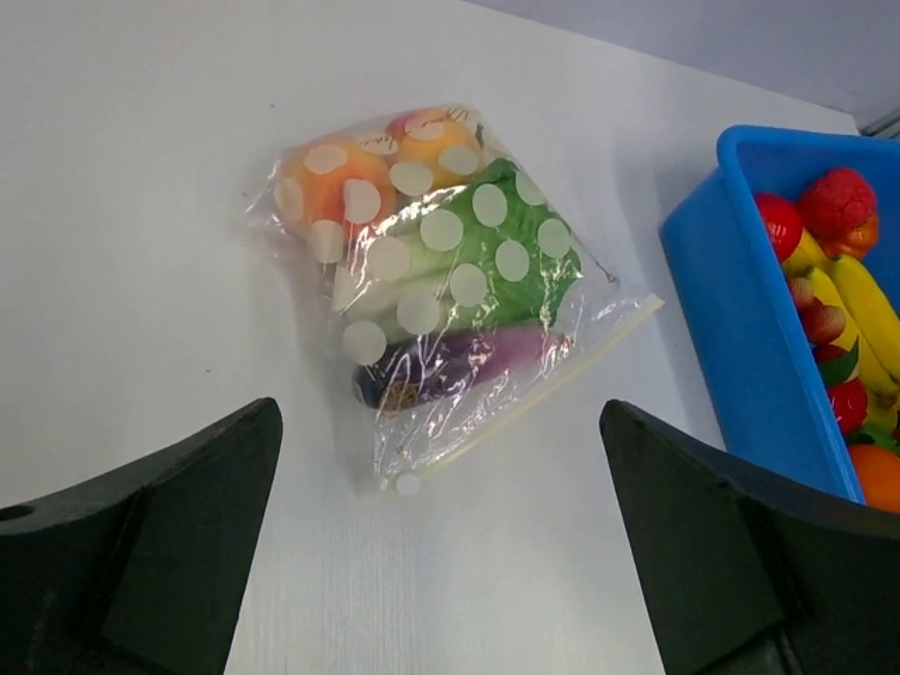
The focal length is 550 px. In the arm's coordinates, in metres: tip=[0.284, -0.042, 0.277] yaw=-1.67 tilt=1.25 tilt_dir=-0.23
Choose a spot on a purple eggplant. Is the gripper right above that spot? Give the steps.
Purple eggplant: at (426, 369)
Spot straight below the gripper: (310, 493)
Error right in the picture ≈ 0.059 m
Error up in the picture ≈ 0.078 m
Picture right, in the arm's axes = (cos(yaw), sin(yaw)) = (cos(-1.67), sin(-1.67)) = (-0.099, -0.995)
Picture up, in the arm's axes = (-sin(yaw), cos(yaw)) = (0.995, -0.099)
Move = error right × picture right + error up × picture up = 0.059 × (-0.099, -0.995) + 0.078 × (0.995, -0.099) = (0.072, -0.066) m
Target = tip + move = (0.284, -0.042) + (0.072, -0.066) = (0.356, -0.108) m
Distance to move = √(0.072² + (-0.066)²) = 0.098 m
Lined up (within 0.02 m)? 0.098 ≥ 0.02, so no
